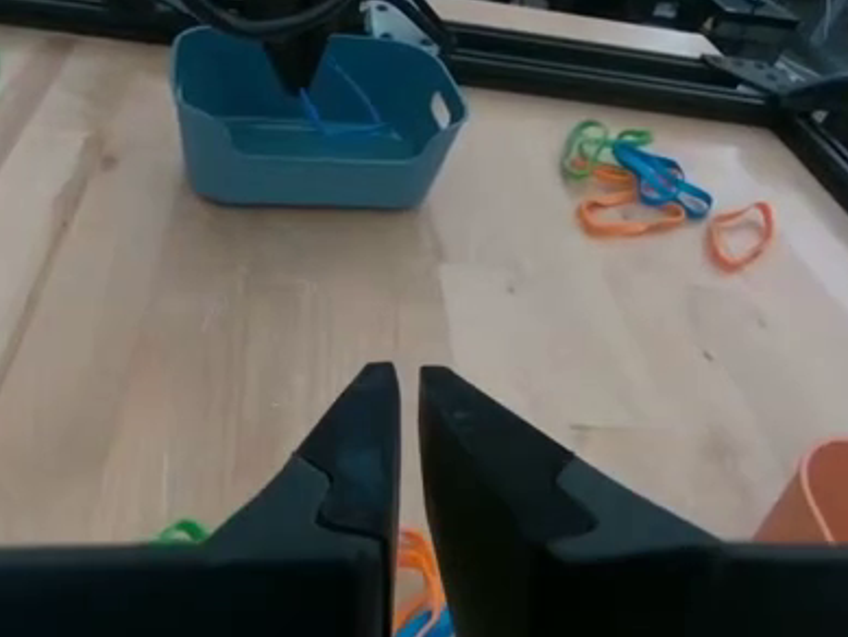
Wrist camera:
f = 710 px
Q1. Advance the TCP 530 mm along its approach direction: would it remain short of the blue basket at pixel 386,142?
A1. no

